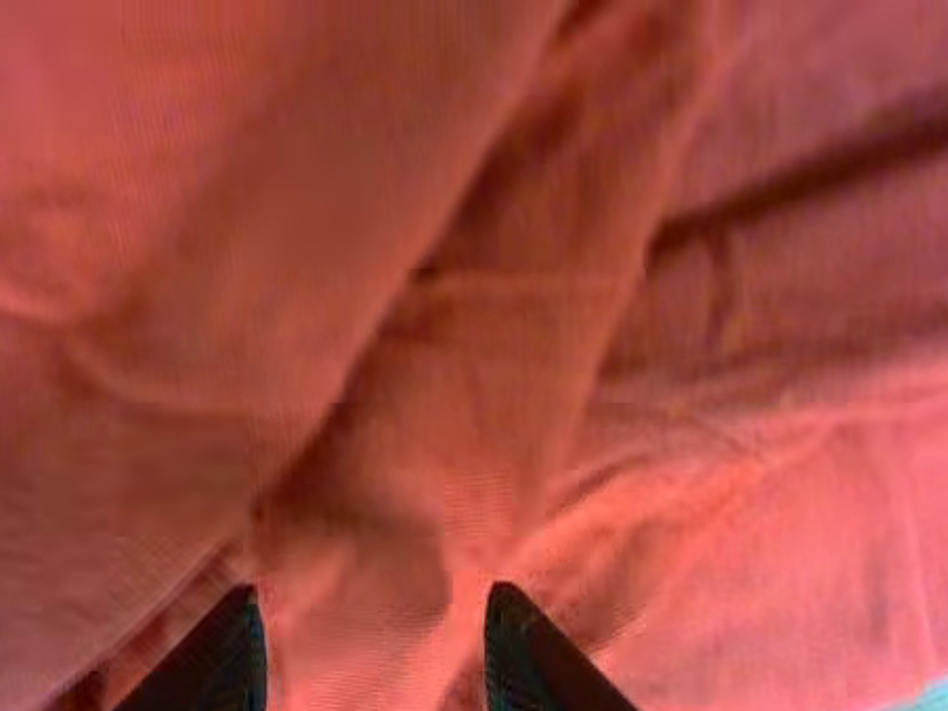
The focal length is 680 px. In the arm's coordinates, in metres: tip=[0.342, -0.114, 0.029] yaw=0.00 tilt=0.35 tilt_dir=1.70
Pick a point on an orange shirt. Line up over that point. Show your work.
Orange shirt: at (334, 315)
Going straight down, the gripper lands at: (378, 571)
Error right in the picture ~ -0.008 m
Error up in the picture ~ 0.042 m
Picture right, in the arm's axes = (cos(yaw), sin(yaw)) = (cos(0.00), sin(0.00)) = (1.000, 0.000)
Picture up, in the arm's axes = (-sin(yaw), cos(yaw)) = (0.000, 1.000)
Move = error right * picture right + error up * picture up = -0.008 * (1.000, 0.000) + 0.042 * (0.000, 1.000) = (-0.008, 0.042) m
Target = tip + move = (0.342, -0.114) + (-0.008, 0.042) = (0.334, -0.072) m
Distance to move = sqrt((-0.008)**2 + 0.042**2) = 0.043 m
Lined up to begin with (within 0.02 m)? 0.043 >= 0.02, so no
